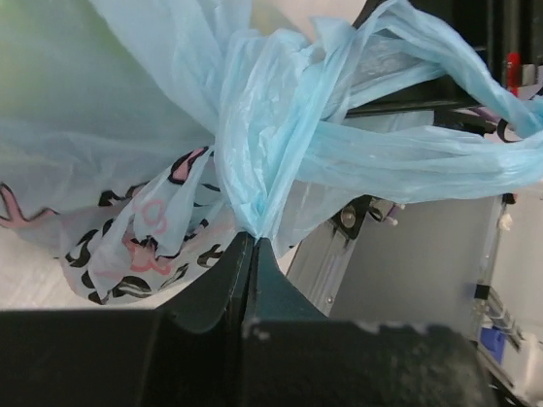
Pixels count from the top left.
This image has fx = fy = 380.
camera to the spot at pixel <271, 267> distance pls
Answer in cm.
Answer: 10.6 cm
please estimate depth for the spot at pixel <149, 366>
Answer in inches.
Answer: 1.4 in
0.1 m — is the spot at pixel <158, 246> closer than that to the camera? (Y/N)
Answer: N
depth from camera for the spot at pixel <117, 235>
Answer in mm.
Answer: 176 mm
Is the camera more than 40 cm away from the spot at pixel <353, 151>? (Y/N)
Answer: N
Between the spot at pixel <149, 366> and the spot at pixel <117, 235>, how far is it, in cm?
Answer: 15.4 cm
